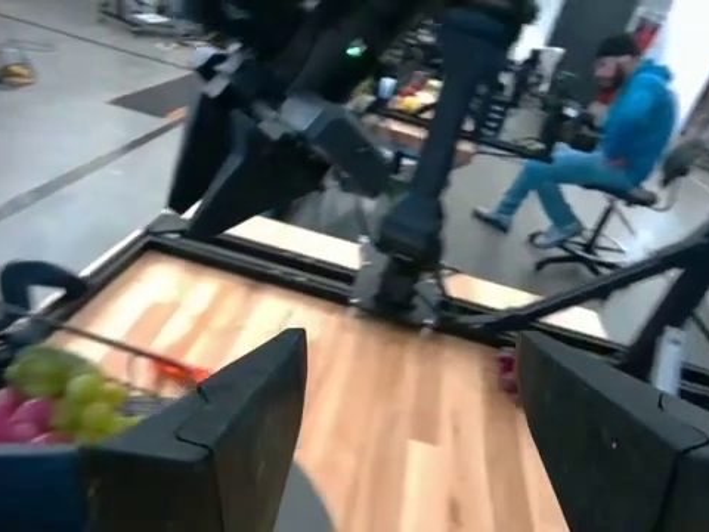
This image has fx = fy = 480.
From the viewpoint of this photo, the surface at x=24, y=249 is 1.96 meters away.
The depth at the surface at x=539, y=269 is 2.67 meters.
From the camera's viewpoint, the closer of the surface at x=432, y=241 and the surface at x=573, y=322 is the surface at x=432, y=241.
The surface at x=708, y=50 lies at a distance from the surface at x=25, y=169 of about 4.86 meters.
The vector from the surface at x=24, y=249 to the surface at x=432, y=241 has a length of 1.96 meters.
From the camera's viewpoint, the farther of the surface at x=708, y=50 and the surface at x=631, y=269 is the surface at x=708, y=50.
The distance of the surface at x=573, y=322 from the surface at x=631, y=269 is about 0.18 meters.
